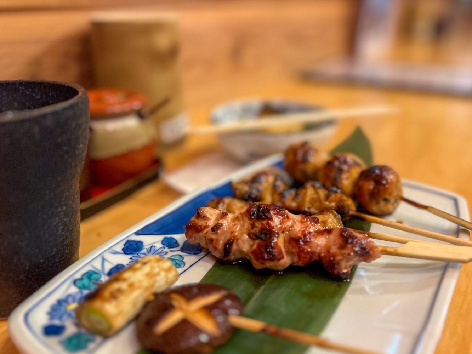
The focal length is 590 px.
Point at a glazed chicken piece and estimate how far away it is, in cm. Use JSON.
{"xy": [278, 239], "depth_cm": 33.1}
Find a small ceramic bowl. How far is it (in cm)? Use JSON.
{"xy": [267, 138], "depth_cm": 46.7}
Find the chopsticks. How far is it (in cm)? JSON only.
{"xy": [291, 119], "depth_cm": 50.9}
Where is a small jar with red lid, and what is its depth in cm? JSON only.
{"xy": [119, 136], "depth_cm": 43.1}
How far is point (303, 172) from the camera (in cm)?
41.8
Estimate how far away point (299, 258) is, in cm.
32.8
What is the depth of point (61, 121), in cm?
28.3
